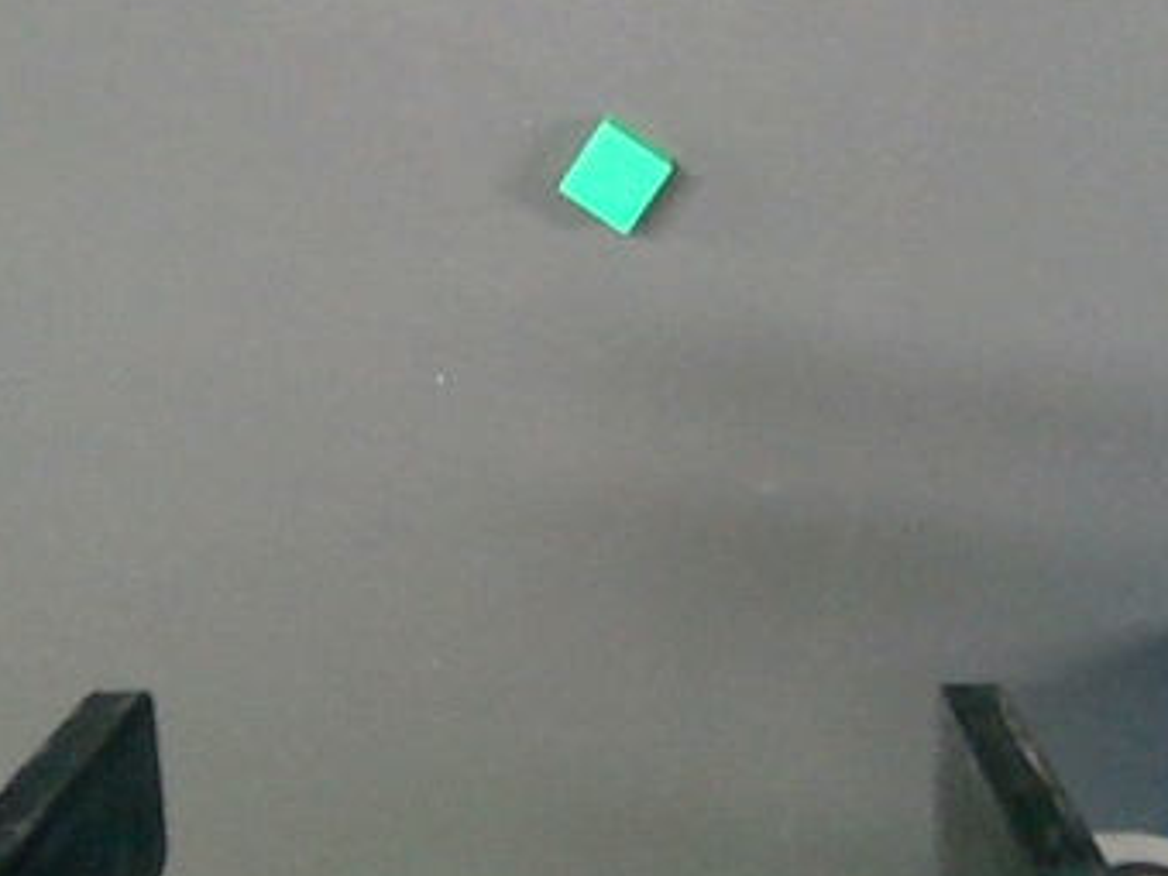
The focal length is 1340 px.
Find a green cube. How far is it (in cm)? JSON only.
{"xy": [620, 170], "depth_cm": 57.8}
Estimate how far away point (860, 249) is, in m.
0.595
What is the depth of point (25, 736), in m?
0.655
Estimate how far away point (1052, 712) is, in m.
0.636
